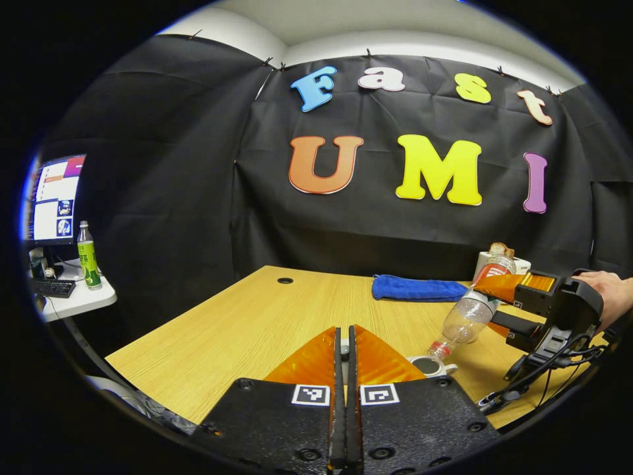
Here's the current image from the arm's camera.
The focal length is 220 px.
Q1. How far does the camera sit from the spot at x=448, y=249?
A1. 26.3 in

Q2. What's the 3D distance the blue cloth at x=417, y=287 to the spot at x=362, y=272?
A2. 9.9 in

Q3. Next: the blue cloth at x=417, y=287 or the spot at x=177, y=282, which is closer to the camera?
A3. the blue cloth at x=417, y=287

